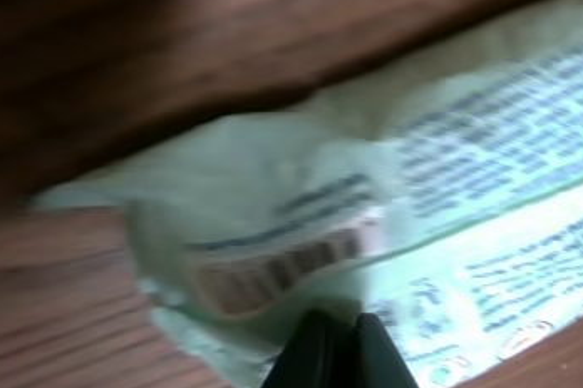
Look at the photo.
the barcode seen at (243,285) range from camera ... 0.084 meters
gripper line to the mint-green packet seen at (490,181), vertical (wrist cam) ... 0.030 meters up
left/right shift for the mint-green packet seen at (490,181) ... 0.024 meters to the right
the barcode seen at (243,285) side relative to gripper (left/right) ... left
